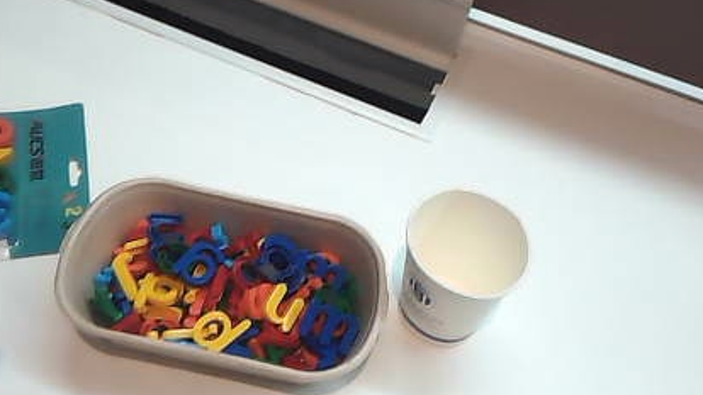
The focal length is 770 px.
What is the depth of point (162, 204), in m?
0.492
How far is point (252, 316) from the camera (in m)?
0.457
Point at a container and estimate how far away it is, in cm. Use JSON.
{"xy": [87, 246], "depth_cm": 46.7}
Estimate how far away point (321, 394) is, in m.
0.465
